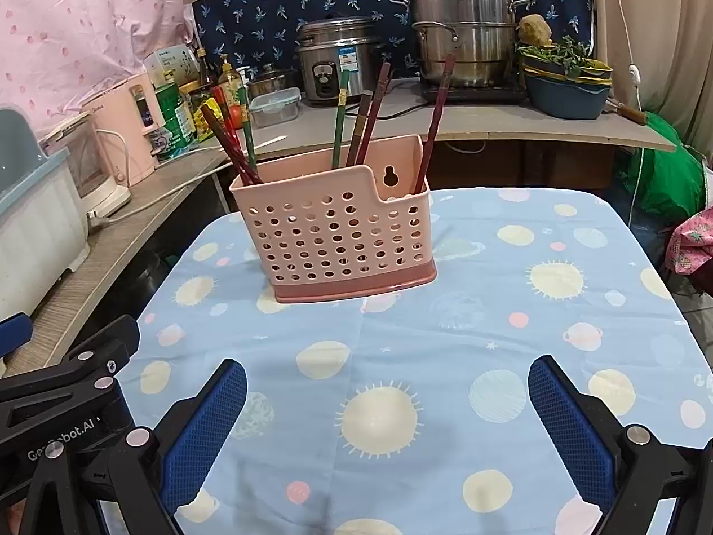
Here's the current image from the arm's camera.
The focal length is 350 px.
The real width of the basket at 349,231 is roughly 17.7 cm.
The basket at 349,231 is at a depth of 32.6 cm.
The z-distance from the camera to the green chopstick at 340,122 is 32.3 cm.
A string stretched from the green chopstick at 340,122 to the basket at 349,231 would measure 11.0 cm.
